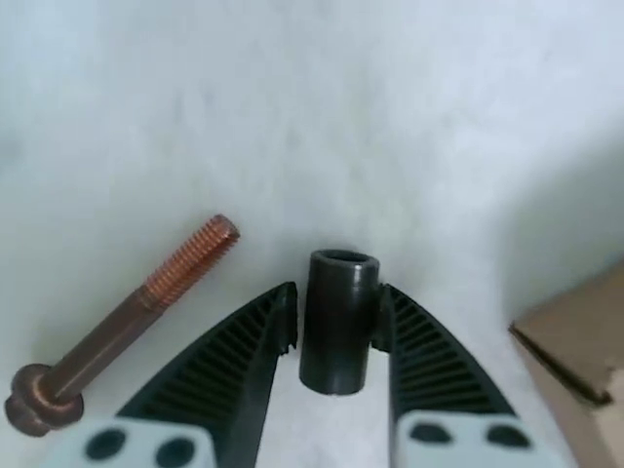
> Report the depth value at the surface at (257, 31). No need to be exact.
It's 13 cm away.
> Work out how far the surface at (542, 63) is from the camera's viewpoint. No need to be exact.
Around 13 cm.
> What's the distance from my viewpoint to the surface at (127, 135)? No need to be exact.
Around 13 cm.
